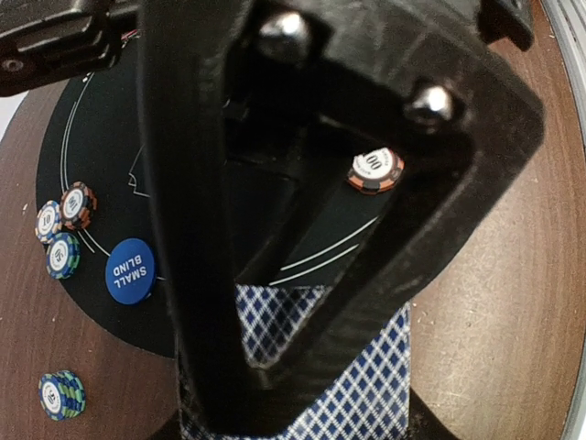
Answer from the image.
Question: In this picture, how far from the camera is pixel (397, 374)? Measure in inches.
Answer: 2.6 inches

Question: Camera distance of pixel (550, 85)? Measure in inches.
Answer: 7.8 inches

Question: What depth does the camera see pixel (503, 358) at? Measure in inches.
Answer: 6.0 inches

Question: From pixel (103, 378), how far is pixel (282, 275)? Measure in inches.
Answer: 6.5 inches

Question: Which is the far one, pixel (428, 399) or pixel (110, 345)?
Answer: Pixel (110, 345)

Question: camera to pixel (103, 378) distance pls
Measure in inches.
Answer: 7.3 inches

